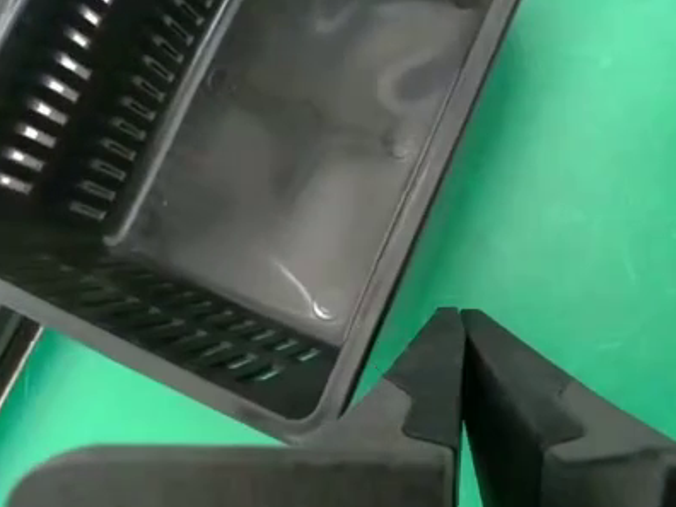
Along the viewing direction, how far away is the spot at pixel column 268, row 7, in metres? 0.195
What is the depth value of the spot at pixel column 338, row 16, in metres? 0.188
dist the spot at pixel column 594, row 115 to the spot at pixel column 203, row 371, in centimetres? 13.3
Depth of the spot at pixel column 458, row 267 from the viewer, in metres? 0.164
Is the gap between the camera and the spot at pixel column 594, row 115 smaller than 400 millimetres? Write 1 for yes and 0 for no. 1
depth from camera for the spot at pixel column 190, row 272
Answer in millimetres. 185
